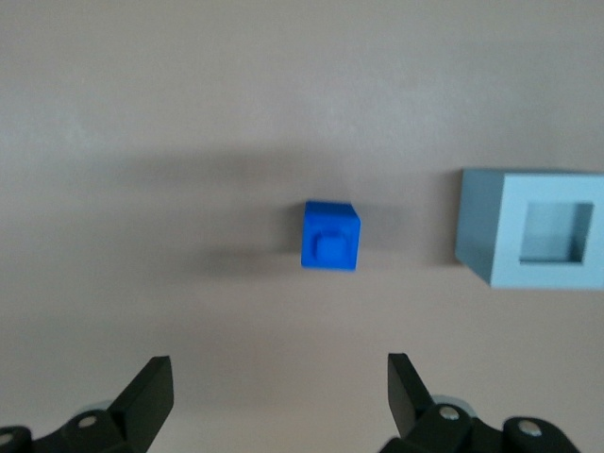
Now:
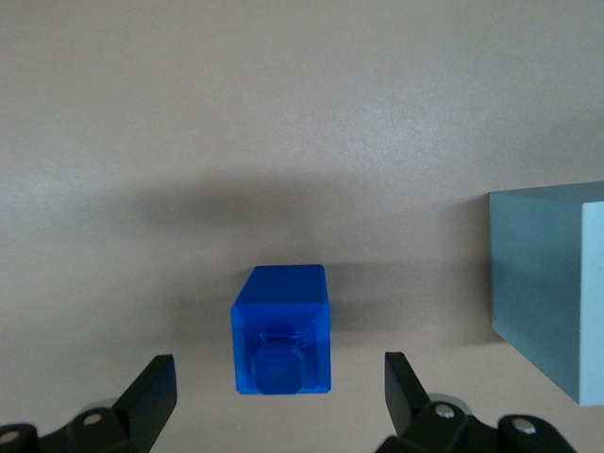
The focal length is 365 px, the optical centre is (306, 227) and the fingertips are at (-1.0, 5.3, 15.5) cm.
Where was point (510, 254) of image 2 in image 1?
[469, 206]
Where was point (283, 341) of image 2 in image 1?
[334, 236]
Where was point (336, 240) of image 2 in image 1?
[362, 188]
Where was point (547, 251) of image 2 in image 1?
[487, 203]
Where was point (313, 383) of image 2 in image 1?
[348, 261]
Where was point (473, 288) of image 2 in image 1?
[445, 227]
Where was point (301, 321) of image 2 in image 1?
[345, 226]
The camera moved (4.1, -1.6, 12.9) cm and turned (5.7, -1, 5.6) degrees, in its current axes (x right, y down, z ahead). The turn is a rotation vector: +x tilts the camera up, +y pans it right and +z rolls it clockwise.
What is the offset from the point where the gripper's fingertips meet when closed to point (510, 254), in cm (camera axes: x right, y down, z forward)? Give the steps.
In image 1: (469, 206)
Lens distortion: small
Corrected for the turn = (469, 206) rotated by (-5.7, 1, -5.6) degrees = (475, 226)
Disparity in x = 475 − 510 = -35 px
Pixels from centre = 475 − 306 = 169 px
Depth = (focal length × move right − pixels from centre × move ahead) ÷ disparity = (365 × 4.1 − 169 × 12.9) ÷ (-35) = (1496.5 − 2180.1) ÷ (-35) = -683.6 ÷ (-35) = 19.5 cm
Right of the camera = (x − centre x) × depth ÷ focal length = (510 − 306) × 19.5 ÷ 365 = 10.9 cm
Down from the camera = (y − centre y) × depth ÷ focal length = (254 − 227) × 19.5 ÷ 365 = 1.4 cm
From the fingertips = (right, down, depth) − fingertips = (10.9, 1.4, 19.5) − (-1.0, 5.3, 15.5) = (11.9, -3.9, 4.0) cm
If I closed now, would that point be between the fingertips? no
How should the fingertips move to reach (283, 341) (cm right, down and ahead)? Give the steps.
In image 1: (334, 236)
Lens distortion: small
Corrected for the turn = (334, 236) rotated by (-5.7, 1, -5.6) degrees = (343, 269)
Disparity in y = 269 − 341 = -72 px
Pixels from centre = 269 − 227 = 42 px
Depth = (focal length × move down − pixels from centre × move ahead) ÷ disparity = (365 × (-1.6) − 42 × 12.9) ÷ (-72) = (-584 − 541.8) ÷ (-72) = -1125.8 ÷ (-72) = 15.6 cm
Right of the camera = (x − centre x) × depth ÷ focal length = (283 − 306) × 15.6 ÷ 365 = -1.0 cm
Down from the camera = (y − centre y) × depth ÷ focal length = (341 − 227) × 15.6 ÷ 365 = 4.9 cm
From the fingertips = (right, down, depth) − fingertips = (-1.0, 4.9, 15.6) − (-1.0, 5.3, 15.5) = (0.0, -0.4, 0.1) cm
If I closed now, would that point be between the fingertips? yes
